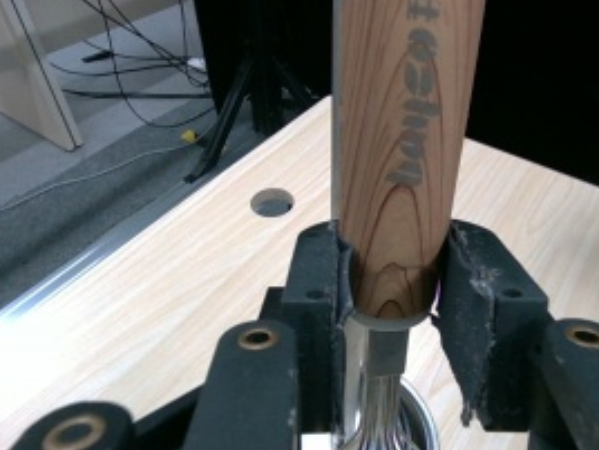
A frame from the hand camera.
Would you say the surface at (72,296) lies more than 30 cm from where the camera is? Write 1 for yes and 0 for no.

1

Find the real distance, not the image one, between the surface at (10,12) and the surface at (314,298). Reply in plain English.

Estimated: 150.0 cm.

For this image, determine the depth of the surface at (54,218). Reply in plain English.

Depth: 138.1 cm.

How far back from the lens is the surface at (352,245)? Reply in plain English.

9.6 cm from the camera.

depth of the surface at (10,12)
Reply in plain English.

Around 127.8 cm.

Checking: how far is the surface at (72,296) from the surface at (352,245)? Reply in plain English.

I'd say 43.7 cm.

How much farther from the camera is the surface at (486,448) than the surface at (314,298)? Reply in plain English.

I'd say 27.5 cm.

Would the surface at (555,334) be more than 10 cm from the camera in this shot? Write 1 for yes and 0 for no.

0

